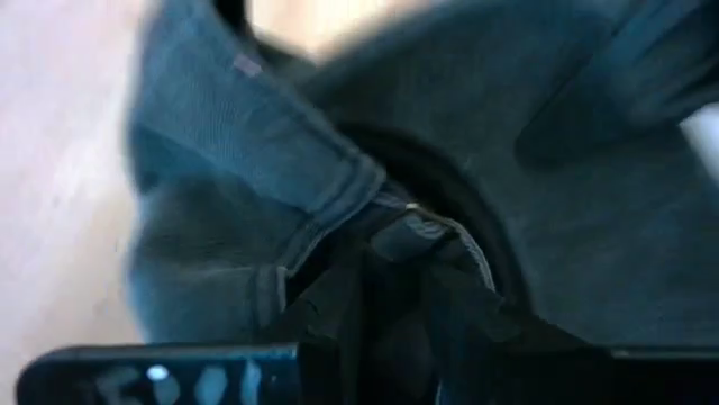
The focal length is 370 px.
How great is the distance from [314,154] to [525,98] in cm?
9.3

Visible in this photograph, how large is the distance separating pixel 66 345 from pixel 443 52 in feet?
0.511

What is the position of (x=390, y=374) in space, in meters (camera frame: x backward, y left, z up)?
(-0.107, -0.008, -0.049)

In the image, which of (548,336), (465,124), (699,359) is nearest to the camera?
(699,359)

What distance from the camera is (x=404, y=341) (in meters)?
0.106

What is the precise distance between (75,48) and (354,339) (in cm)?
12.4

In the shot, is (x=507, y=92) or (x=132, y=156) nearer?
(x=132, y=156)

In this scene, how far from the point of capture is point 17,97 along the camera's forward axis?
0.345 feet

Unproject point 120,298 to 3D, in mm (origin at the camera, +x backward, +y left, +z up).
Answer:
(-106, 71, -27)

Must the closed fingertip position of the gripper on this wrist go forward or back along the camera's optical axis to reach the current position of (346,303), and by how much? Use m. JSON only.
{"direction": "back", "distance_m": 0.036}

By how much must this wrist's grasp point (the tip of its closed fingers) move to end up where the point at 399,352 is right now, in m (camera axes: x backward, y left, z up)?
(0.003, -0.001, -0.024)

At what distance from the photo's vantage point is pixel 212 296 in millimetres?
97

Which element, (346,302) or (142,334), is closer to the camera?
(346,302)

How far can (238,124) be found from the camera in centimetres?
10.6

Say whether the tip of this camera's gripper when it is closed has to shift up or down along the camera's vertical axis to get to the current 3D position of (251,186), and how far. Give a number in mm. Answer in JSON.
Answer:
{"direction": "up", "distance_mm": 25}

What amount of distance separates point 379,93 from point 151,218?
0.283ft

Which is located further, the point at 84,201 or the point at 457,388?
the point at 84,201

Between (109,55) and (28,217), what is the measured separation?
0.186 feet

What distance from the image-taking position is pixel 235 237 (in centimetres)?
10.5

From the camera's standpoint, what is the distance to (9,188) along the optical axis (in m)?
0.100

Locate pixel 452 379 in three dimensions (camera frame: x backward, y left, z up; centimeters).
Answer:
(-8.1, -2.0, -3.9)

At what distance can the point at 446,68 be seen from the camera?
5.58 inches

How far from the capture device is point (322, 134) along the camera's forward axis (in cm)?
10.7

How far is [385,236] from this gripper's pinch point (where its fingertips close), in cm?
1.0

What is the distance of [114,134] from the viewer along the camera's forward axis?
0.114 m

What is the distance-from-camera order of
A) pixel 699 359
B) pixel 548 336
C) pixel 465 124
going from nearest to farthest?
1. pixel 699 359
2. pixel 548 336
3. pixel 465 124
